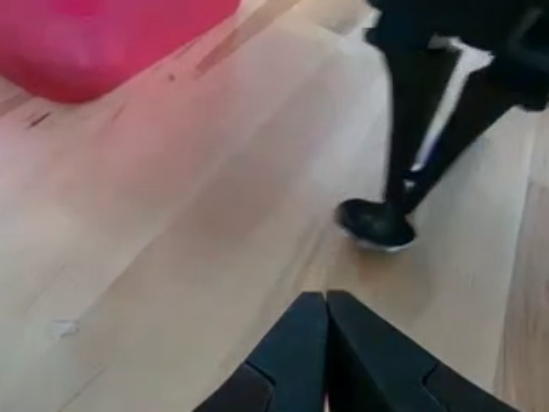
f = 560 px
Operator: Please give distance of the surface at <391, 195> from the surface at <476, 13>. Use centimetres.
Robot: ~9.2 centimetres
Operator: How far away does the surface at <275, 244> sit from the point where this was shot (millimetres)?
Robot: It's roughly 224 millimetres from the lens.
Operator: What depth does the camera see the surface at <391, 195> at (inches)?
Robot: It's 9.5 inches away.
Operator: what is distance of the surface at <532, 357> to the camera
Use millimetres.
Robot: 214 millimetres, roughly.
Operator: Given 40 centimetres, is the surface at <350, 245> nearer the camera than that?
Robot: Yep
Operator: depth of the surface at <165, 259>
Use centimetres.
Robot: Roughly 20.5 centimetres.
